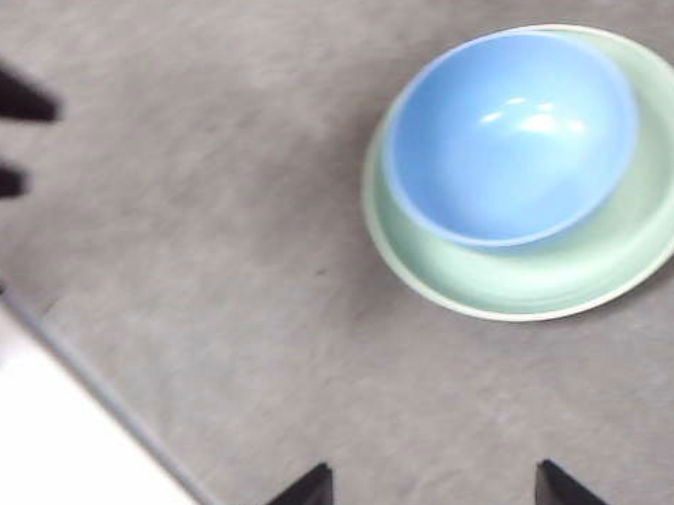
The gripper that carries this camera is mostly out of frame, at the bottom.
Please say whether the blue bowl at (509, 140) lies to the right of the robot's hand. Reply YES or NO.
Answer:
YES
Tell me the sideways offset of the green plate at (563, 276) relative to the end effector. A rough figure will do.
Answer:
Roughly 8 cm right.
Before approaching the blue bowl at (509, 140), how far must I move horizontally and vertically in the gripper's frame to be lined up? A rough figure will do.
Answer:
Shift 5 cm right and 4 cm up.
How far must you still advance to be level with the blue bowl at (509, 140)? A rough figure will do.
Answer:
32 cm or so.
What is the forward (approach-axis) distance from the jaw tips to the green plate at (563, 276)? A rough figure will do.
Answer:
25 cm more.
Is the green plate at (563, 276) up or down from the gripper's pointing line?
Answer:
Move the gripper down.
